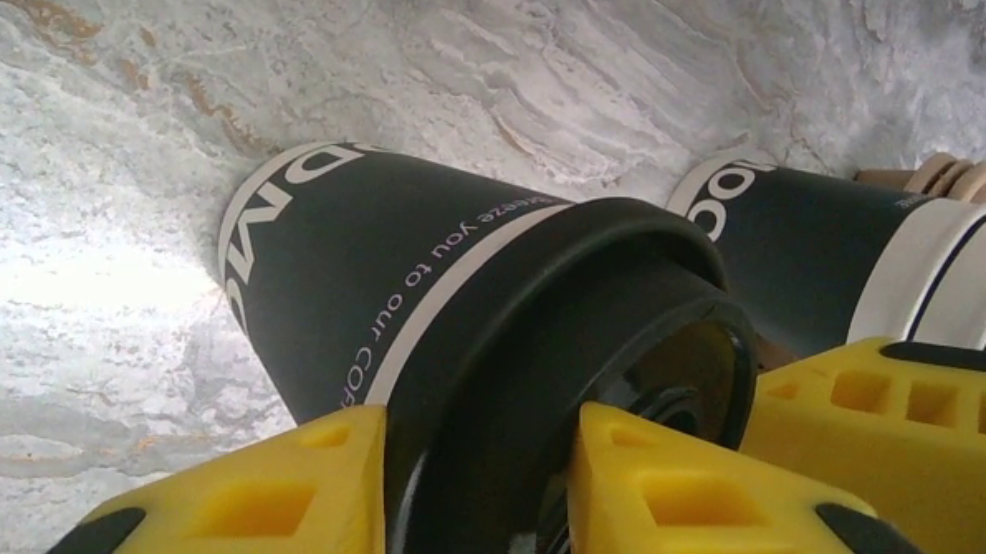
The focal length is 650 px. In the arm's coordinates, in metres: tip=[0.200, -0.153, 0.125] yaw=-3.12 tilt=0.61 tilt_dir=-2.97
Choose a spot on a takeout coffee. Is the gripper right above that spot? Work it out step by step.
Takeout coffee: pixel (374, 278)
Going straight down, the gripper lands at: (473, 441)
Gap right in the image ≈ 0.000 m
Gap up in the image ≈ 0.013 m
Image right, in the arm's axes = (cos(yaw), sin(yaw)) = (cos(-3.12), sin(-3.12)) = (-1.000, -0.022)
Image up, in the arm's axes = (-sin(yaw), cos(yaw)) = (0.022, -1.000)
Move = gap right · image right + gap up · image up = 0.000 · (-1.000, -0.022) + 0.013 · (0.022, -1.000) = (0.000, -0.013) m
Goal = tip + move = (0.200, -0.153) + (0.000, -0.013) = (0.200, -0.166) m
Length of the move = √(0.000² + (-0.013)²) = 0.013 m
Lined up (within 0.02 m)? 0.013 < 0.02, so yes
